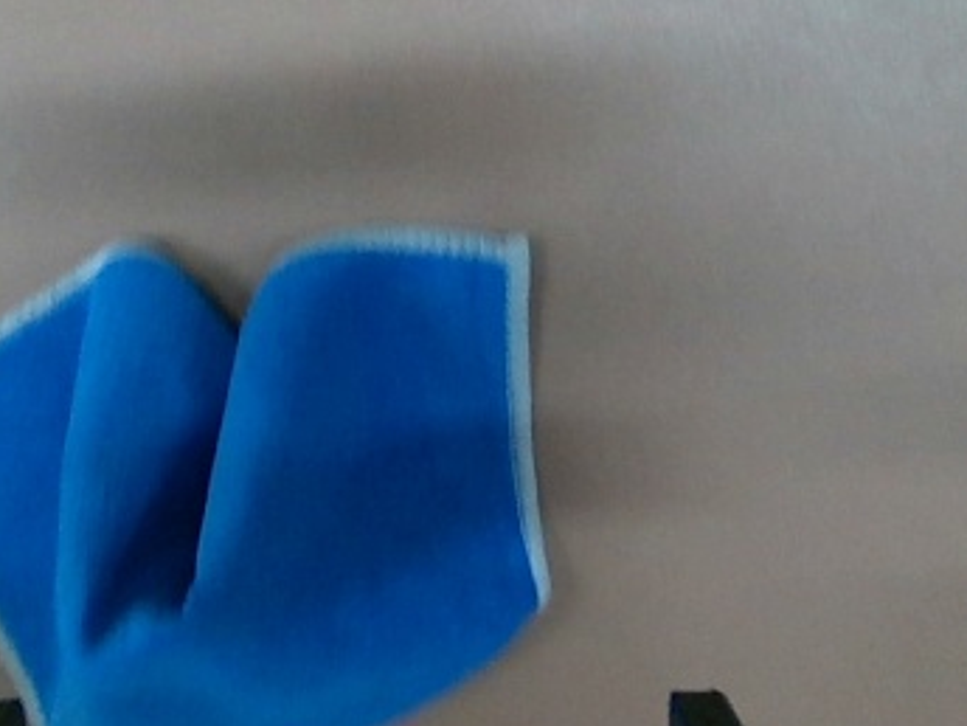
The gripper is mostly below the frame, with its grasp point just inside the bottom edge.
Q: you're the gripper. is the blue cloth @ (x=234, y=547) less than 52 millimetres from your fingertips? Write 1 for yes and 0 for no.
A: 0
